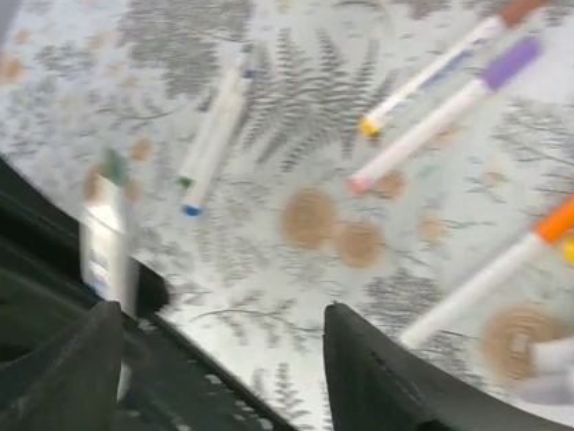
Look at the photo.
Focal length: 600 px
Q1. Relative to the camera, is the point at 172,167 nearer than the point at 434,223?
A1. No

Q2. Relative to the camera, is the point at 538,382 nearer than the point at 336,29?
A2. Yes

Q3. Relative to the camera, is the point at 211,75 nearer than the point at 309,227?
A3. No

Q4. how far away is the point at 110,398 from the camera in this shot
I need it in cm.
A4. The camera is separated from the point at 110,398 by 12.5cm.

